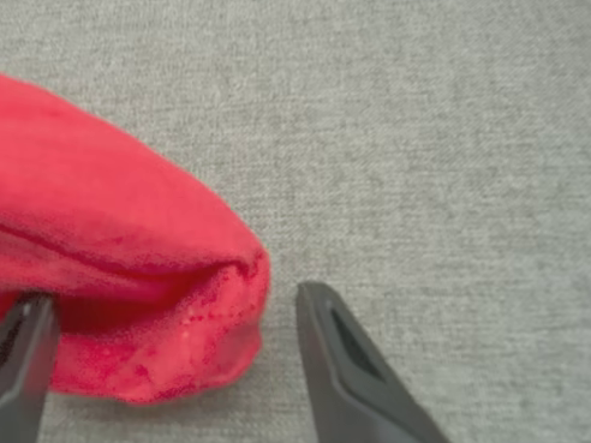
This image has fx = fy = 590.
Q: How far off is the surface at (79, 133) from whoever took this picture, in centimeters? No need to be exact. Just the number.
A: 10
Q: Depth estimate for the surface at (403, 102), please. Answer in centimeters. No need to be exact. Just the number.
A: 15
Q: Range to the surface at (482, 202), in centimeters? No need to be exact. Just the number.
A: 13
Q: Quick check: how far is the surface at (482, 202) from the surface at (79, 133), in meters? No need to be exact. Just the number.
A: 0.08
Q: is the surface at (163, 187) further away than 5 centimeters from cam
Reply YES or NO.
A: YES
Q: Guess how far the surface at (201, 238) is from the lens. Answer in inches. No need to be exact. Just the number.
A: 4
